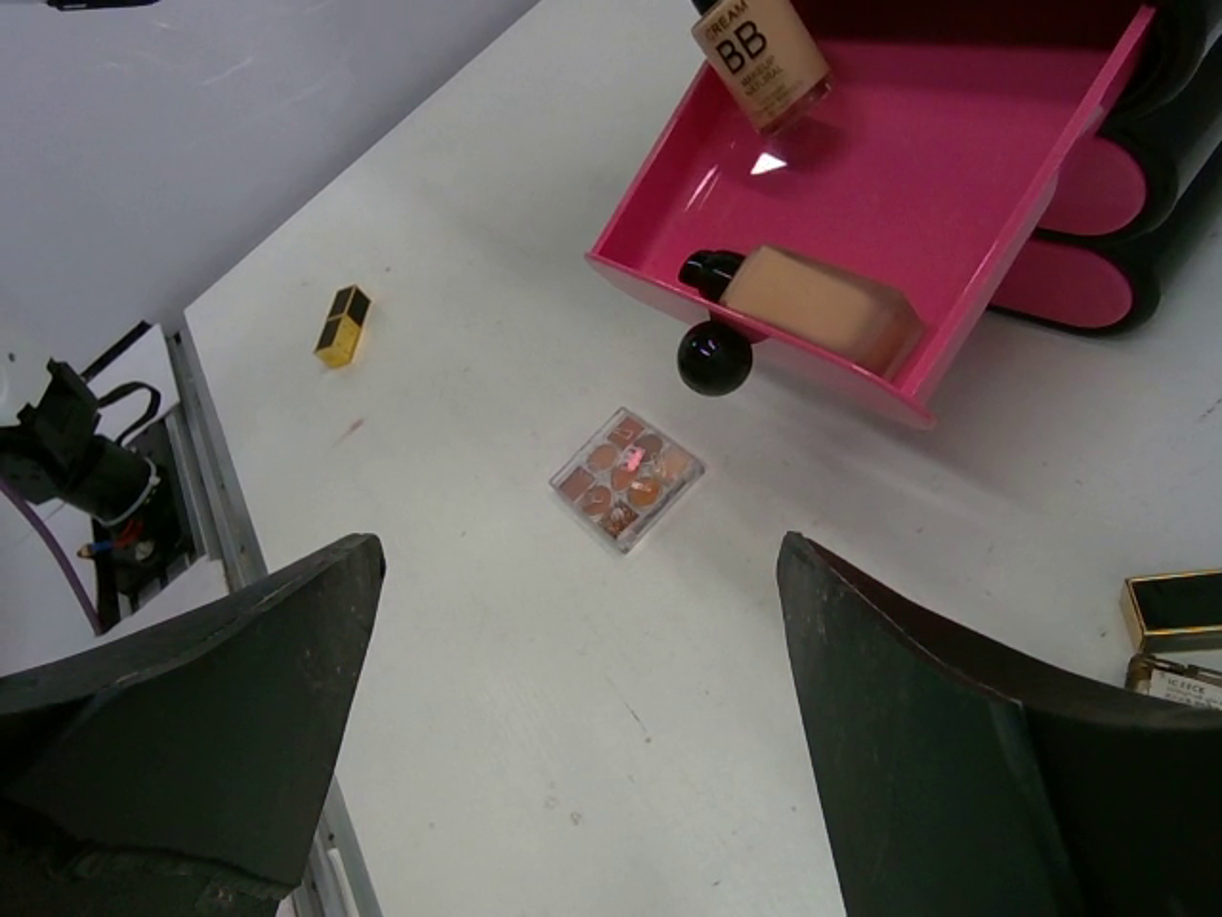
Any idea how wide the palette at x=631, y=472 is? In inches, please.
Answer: 2.7in
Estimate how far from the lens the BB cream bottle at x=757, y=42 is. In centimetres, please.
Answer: 29.4cm
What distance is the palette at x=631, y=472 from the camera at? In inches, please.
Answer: 17.0in
